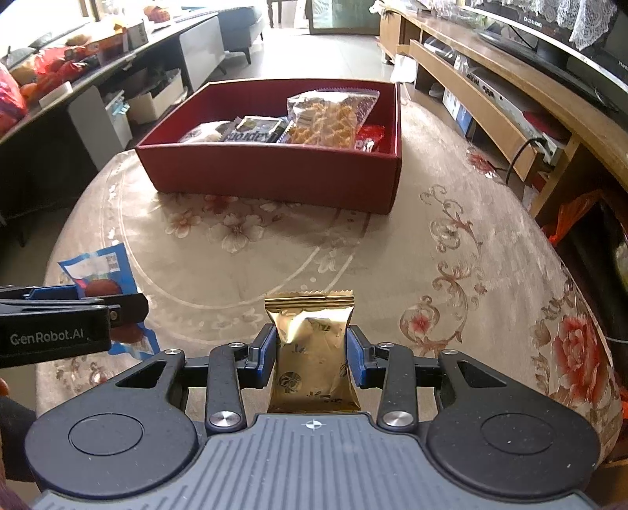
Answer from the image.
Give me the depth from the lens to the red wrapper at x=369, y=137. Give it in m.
0.293 m
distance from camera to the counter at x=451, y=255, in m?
0.246 m
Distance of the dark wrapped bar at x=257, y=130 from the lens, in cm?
27.8 cm
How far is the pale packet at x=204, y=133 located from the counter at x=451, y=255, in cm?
29.2 cm
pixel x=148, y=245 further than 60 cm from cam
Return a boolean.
false
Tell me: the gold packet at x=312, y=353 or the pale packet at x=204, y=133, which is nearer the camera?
the gold packet
